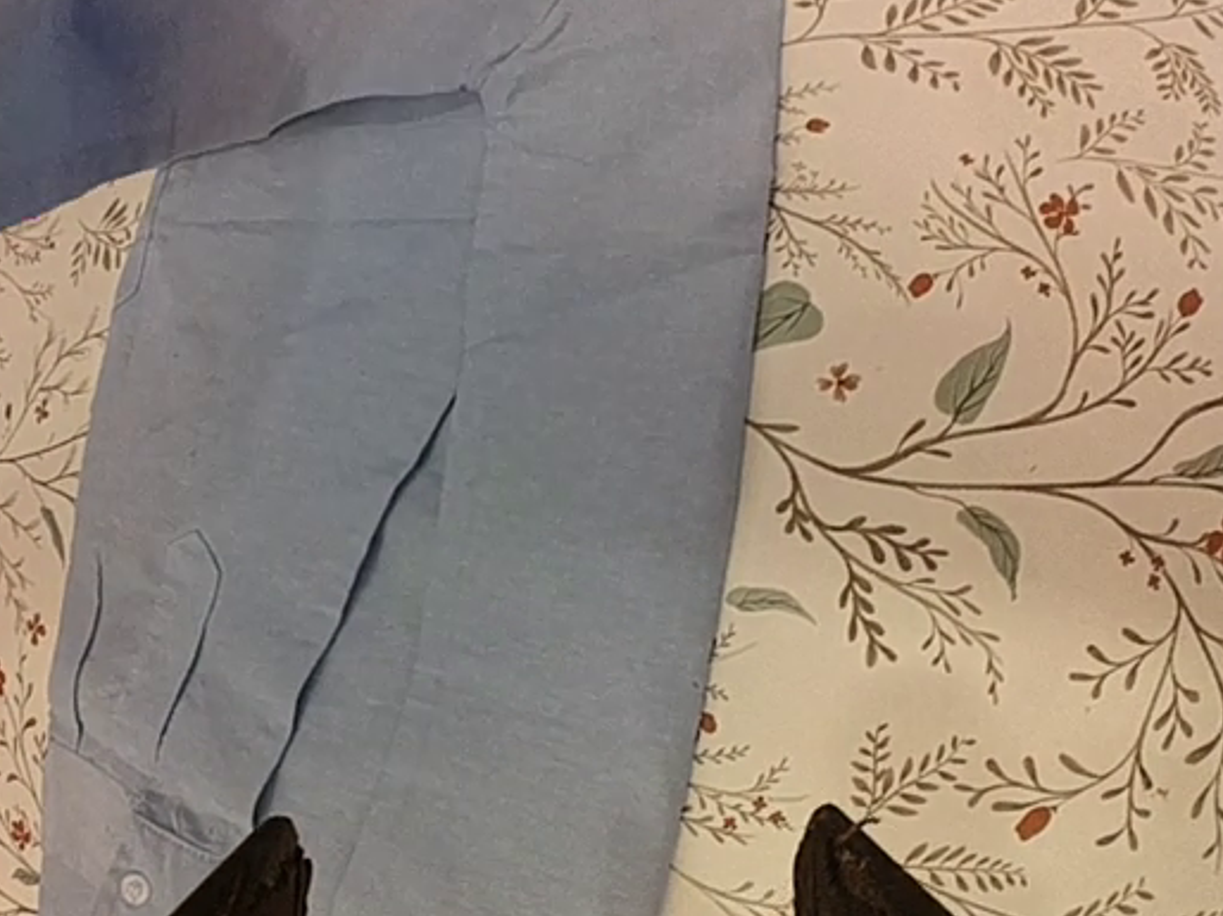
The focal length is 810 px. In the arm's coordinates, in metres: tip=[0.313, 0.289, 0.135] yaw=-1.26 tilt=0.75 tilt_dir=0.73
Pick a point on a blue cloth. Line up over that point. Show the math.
Blue cloth: at (410, 481)
Spot straight below the gripper: (715, 727)
Gap right in the picture: about -0.088 m
Gap up in the picture: about 0.076 m
Picture right, in the arm's axes = (cos(yaw), sin(yaw)) = (cos(-1.26), sin(-1.26)) = (0.306, -0.952)
Picture up, in the arm's axes = (-sin(yaw), cos(yaw)) = (0.952, 0.306)
Move = gap right * picture right + gap up * picture up = -0.088 * (0.306, -0.952) + 0.076 * (0.952, 0.306) = (0.045, 0.107) m
New position = tip + move = (0.313, 0.289) + (0.045, 0.107) = (0.358, 0.396) m
Distance to move = sqrt(0.045^2 + 0.107^2) = 0.116 m
Lined up before moving (within 0.02 m)? 0.116 >= 0.02, so no
